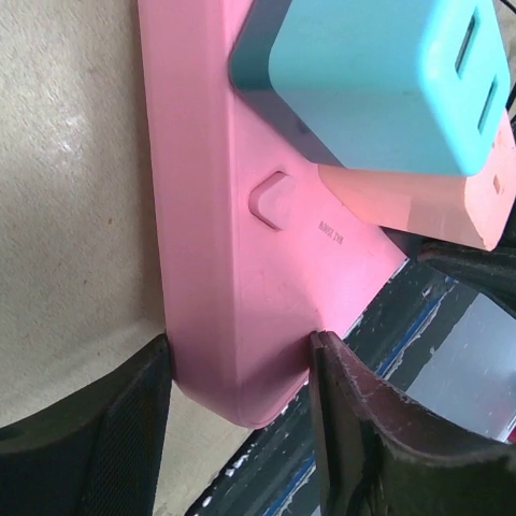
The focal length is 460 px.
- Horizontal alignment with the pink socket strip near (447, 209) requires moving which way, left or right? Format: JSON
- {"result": "right"}
